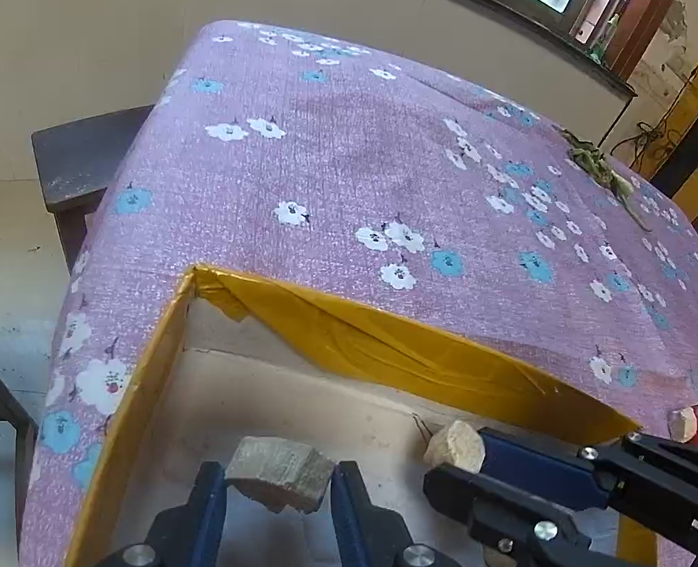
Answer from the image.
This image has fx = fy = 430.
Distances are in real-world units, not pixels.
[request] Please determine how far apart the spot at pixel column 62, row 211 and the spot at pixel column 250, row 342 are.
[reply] ~60 centimeters
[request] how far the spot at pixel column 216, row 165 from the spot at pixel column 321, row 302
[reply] ~14 centimeters
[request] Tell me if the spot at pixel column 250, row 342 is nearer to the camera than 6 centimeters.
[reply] No
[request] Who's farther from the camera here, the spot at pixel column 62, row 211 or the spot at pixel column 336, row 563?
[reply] The spot at pixel column 62, row 211
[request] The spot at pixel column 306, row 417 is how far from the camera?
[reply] ~15 centimeters
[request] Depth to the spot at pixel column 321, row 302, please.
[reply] ~14 centimeters
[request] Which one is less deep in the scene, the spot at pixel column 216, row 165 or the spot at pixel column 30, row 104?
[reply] The spot at pixel column 216, row 165
